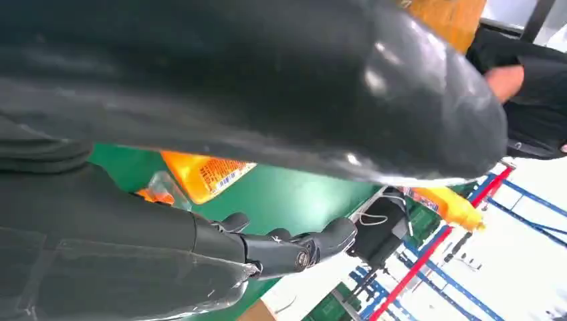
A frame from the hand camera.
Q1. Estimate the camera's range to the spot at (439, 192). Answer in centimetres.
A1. The depth is 70.1 centimetres.

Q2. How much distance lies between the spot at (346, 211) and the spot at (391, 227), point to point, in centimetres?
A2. They're about 18.0 centimetres apart.

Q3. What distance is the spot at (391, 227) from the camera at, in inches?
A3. Somewhere near 34.9 inches.

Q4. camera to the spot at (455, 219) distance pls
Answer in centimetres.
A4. It's 67.8 centimetres away.

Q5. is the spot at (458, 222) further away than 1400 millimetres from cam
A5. No.

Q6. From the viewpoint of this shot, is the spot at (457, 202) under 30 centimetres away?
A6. No.

